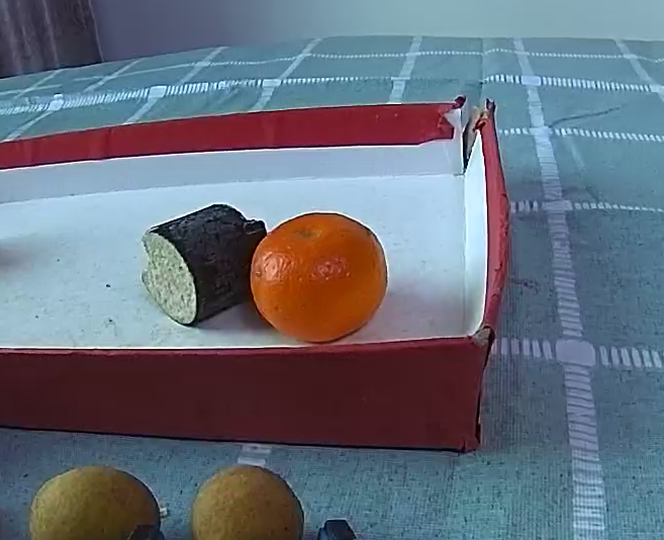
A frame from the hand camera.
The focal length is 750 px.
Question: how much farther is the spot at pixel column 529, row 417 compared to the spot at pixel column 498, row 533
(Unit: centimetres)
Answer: 3.6

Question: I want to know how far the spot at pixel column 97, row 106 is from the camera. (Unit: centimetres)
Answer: 55.0

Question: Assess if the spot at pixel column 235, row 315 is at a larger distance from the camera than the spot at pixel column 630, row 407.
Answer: Yes.

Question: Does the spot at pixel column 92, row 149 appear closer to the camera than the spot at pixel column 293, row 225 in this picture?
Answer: No.

